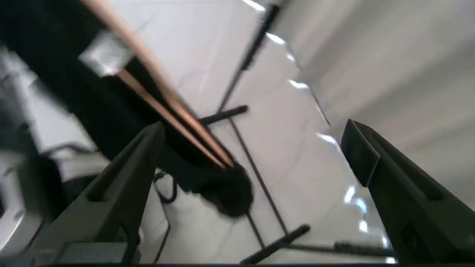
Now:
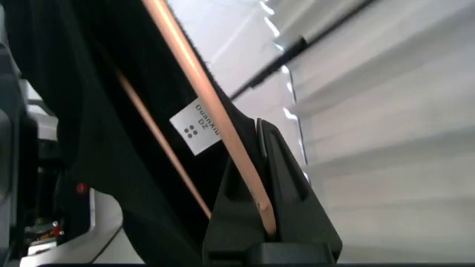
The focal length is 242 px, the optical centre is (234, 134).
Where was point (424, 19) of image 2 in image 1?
out of view
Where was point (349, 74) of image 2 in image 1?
[343, 23]
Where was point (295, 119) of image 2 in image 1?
[305, 87]
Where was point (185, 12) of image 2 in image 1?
[166, 22]
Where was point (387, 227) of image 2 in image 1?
[429, 164]
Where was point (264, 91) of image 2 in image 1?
[263, 70]
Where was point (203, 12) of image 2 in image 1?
[184, 17]
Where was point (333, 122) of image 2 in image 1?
[343, 77]
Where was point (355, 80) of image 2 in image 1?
[351, 27]
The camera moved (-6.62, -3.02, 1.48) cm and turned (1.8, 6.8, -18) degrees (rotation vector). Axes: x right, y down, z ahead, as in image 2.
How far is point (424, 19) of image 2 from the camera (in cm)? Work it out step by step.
Same point in image 1: out of view, so can't triangulate
Depth by eye ≈ 98.7 cm
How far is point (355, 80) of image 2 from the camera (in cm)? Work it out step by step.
Same point in image 1: (351, 27)
Lens distortion: small
Corrected for the turn = (351, 27) rotated by (-1.8, -6.8, 18) degrees = (341, 76)
Disparity in x = 341 - 355 = -14 px
Pixels from centre = 341 - 234 = 107 px
Depth = (focal length * move right - pixels from centre * move ahead) / disparity = (242 * (-6.62) - 107 * 1.48) / (-14) = (-1602.04 - 158.36) / (-14) = -1760.4 / (-14) = 125.7 cm
